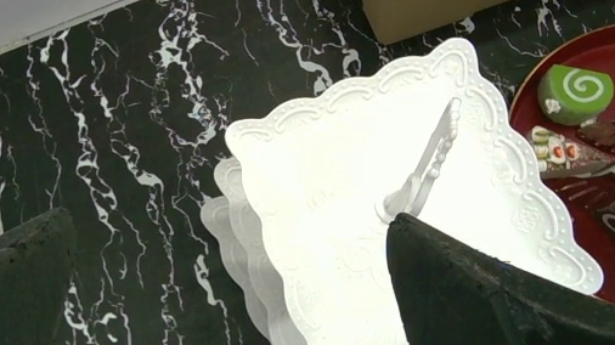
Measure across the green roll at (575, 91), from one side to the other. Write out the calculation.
Physical size ≈ 5.6 cm
Opposite edges: (569, 125), (580, 68)
Size in the image = √((580 - 569)² + (125 - 68)²) = 58 px
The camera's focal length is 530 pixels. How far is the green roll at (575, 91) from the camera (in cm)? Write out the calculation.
Depth = focal length · physical size / size in the image = 530 · 5.6 / 58 = 51.2 cm
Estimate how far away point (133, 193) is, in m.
0.581
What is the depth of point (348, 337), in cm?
25.6
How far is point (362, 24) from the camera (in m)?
0.601
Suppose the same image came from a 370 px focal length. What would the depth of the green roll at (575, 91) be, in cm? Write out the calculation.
Depth = focal length · physical size / size in the image = 370 · 5.6 / 58 = 35.7 cm
